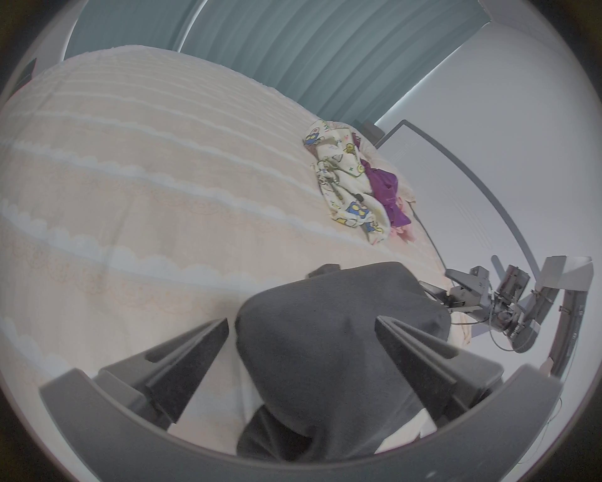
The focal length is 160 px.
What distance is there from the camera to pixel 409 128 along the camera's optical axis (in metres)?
0.954

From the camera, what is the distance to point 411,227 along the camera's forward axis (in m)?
0.396

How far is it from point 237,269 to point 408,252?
454 millimetres

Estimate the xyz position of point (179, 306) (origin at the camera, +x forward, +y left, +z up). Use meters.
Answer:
(0.080, 0.073, -0.039)

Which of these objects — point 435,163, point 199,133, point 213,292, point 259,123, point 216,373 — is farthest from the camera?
point 435,163

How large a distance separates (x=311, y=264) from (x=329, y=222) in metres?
0.086

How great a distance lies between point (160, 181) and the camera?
0.109m

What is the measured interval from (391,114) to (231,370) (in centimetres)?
185.5

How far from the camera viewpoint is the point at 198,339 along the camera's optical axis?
61mm

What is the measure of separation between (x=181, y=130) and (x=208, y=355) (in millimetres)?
242

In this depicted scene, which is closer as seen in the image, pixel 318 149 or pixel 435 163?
pixel 318 149

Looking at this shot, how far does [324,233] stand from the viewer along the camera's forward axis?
0.206 m

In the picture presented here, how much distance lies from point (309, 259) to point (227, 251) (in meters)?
0.082

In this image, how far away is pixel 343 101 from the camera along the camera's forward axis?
45.23 inches

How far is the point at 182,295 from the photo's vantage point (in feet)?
0.276

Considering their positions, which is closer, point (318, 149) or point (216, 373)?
point (216, 373)

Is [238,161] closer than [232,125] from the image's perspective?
Yes

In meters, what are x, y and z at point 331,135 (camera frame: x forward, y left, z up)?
(0.318, -0.067, 0.233)

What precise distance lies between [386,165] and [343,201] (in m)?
0.652

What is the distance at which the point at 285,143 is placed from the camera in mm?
303

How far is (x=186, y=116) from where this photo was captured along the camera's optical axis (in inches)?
6.76

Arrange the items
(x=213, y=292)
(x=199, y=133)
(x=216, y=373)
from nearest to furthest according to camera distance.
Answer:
(x=216, y=373) < (x=213, y=292) < (x=199, y=133)

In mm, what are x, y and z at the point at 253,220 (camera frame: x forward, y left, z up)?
(150, 45, 20)
